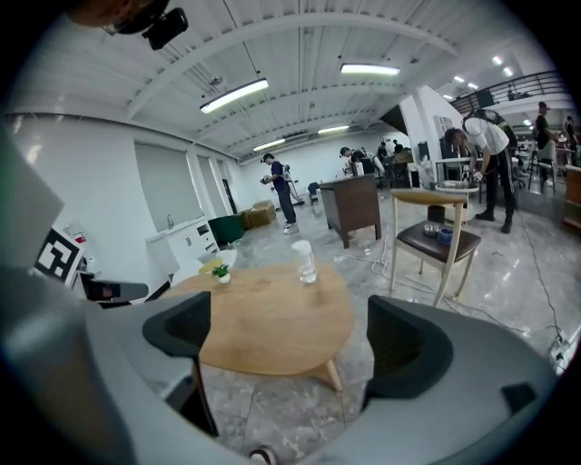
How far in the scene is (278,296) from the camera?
0.45 meters

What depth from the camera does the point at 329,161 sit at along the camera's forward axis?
4.82 meters

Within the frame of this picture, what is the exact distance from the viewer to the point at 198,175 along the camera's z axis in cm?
292.9

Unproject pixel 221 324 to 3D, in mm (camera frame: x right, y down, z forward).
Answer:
(-220, 313, 371)

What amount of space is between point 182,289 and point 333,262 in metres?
1.26

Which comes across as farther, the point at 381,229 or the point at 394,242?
the point at 381,229

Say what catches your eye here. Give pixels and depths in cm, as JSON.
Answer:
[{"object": "table", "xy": [273, 317], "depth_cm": 36.7}]

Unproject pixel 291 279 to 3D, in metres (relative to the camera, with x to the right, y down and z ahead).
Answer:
(0.015, 0.200, 0.530)

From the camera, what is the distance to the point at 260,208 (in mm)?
3972

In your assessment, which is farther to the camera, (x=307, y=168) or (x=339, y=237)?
(x=307, y=168)

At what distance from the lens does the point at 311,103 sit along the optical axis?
2740 millimetres

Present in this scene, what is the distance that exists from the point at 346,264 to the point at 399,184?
4.26 meters

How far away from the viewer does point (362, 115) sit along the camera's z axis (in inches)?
142.60

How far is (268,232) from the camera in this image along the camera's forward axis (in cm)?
311.7

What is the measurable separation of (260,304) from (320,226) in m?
2.17

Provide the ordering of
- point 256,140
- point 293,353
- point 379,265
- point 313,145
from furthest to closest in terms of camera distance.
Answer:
1. point 313,145
2. point 256,140
3. point 379,265
4. point 293,353

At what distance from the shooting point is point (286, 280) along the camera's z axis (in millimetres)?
533

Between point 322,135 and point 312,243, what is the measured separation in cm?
480.0
